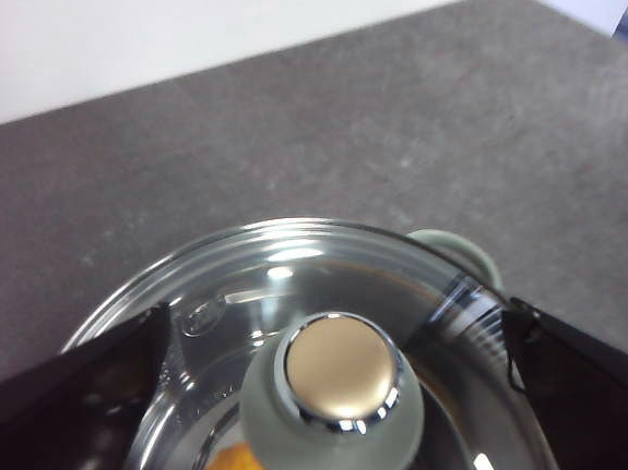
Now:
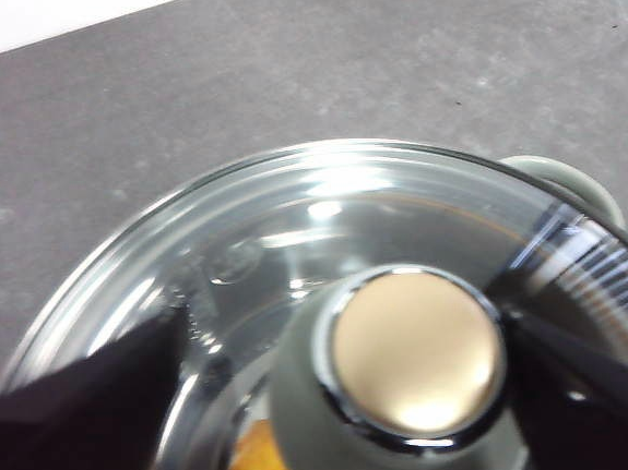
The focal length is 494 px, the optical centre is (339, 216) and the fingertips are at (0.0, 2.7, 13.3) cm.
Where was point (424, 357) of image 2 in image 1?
[346, 371]
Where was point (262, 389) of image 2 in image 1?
[227, 423]
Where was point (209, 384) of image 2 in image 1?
[180, 420]
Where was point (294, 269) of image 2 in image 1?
[250, 323]
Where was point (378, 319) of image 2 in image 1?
[316, 348]
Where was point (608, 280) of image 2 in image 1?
[501, 336]
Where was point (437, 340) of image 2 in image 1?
[355, 361]
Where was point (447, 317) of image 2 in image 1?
[362, 346]
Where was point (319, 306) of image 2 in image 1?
[277, 342]
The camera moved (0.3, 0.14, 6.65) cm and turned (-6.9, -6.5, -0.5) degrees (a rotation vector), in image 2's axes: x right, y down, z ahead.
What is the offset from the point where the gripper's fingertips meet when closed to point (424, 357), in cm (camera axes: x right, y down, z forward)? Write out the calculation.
In image 1: (346, 371)
Lens distortion: small
With the camera's turn undone = (346, 371) rotated by (6.9, 6.5, 0.5) degrees = (400, 309)
Shift in y = 309 - 357 = -48 px
Pixels from centre = 309 - 216 = 93 px
Depth = (focal length × move down - pixels from centre × move ahead) / shift = (494 × 0.14 - 93 × 6.65) / (-48) = (69.16 - 618.45) / (-48) = -549.29 / (-48) = 11.4 cm
Right of the camera = (x - centre x) × depth / focal length = (424 - 339) × 11.4 / 494 = 2.0 cm
Down from the camera = (y - centre y) × depth / focal length = (357 - 216) × 11.4 / 494 = 3.3 cm
Offset = (right, down, depth) - fingertips = (2.0, 3.3, 11.4) - (0.0, 2.7, 13.3) = (2.0, 0.6, -1.9) cm
Between the fingers? yes
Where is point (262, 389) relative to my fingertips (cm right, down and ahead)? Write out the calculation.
In image 1: (227, 423)
Lens distortion: small
With the camera's turn undone = (227, 423) rotated by (6.9, 6.5, 0.5) degrees = (287, 352)
Shift in y = 352 - 389 = -37 px
Pixels from centre = 352 - 216 = 136 px
Depth = (focal length × move down - pixels from centre × move ahead) / shift = (494 × 0.14 - 136 × 6.65) / (-37) = (69.16 - 904.4) / (-37) = -835.24 / (-37) = 22.6 cm
Right of the camera = (x - centre x) × depth / focal length = (262 - 339) × 22.6 / 494 = -3.5 cm
Down from the camera = (y - centre y) × depth / focal length = (389 - 216) × 22.6 / 494 = 7.9 cm
Offset = (right, down, depth) - fingertips = (-3.5, 7.9, 22.6) - (0.0, 2.7, 13.3) = (-3.5, 5.2, 9.3) cm
Between the fingers? no
